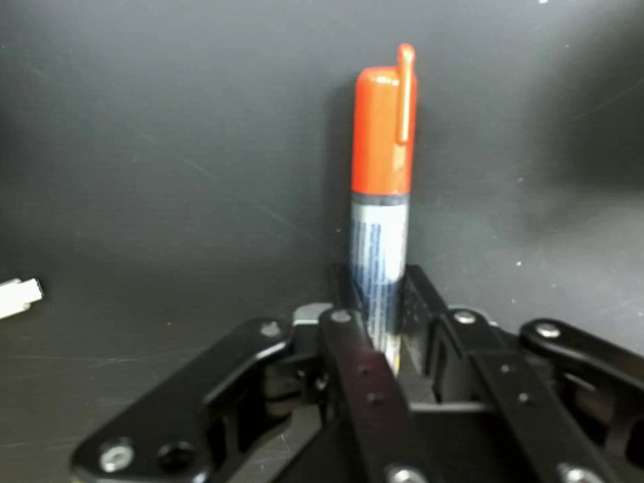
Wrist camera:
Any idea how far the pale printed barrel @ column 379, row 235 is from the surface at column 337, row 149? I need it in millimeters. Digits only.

35

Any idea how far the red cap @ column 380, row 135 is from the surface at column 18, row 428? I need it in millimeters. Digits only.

186

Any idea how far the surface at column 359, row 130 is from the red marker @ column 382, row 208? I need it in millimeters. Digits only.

25

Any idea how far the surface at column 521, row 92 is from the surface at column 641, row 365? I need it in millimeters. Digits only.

93

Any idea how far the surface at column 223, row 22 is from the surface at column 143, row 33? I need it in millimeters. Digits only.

27

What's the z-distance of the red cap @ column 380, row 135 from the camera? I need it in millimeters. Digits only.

146

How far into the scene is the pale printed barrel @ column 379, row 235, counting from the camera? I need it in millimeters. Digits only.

155

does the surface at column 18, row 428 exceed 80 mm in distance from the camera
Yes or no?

Yes.

